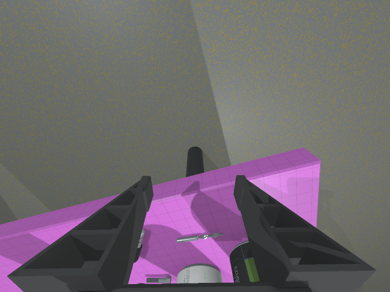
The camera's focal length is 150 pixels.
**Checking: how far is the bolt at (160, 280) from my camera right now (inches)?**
Approx. 9.0 in

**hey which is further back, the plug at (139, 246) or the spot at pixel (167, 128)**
The spot at pixel (167, 128)

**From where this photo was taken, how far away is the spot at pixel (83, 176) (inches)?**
Approx. 40.3 in

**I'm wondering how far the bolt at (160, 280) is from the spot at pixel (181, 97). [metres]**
Approx. 0.723 m

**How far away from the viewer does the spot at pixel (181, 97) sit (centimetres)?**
Approx. 79.6 cm

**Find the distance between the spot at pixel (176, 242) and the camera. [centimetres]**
Approx. 19.7 cm

